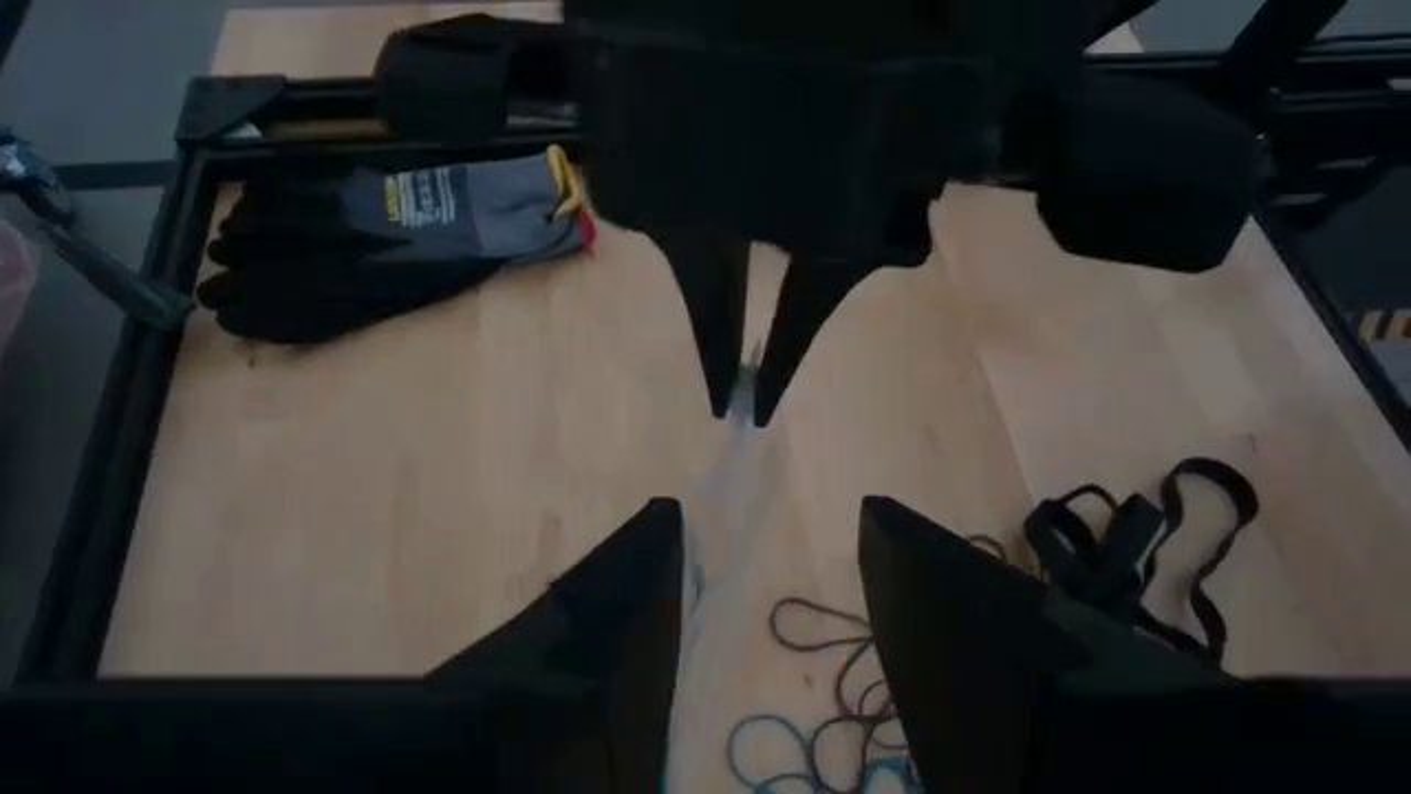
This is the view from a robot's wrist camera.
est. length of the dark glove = 0.215 metres
